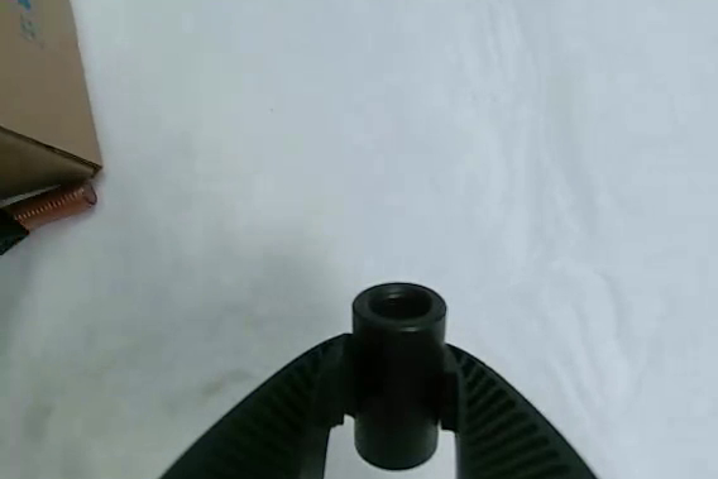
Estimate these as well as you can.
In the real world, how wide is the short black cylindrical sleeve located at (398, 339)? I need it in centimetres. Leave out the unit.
2.0
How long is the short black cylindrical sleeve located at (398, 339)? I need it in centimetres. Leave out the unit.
4.4
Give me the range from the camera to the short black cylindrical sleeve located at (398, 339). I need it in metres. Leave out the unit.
0.119
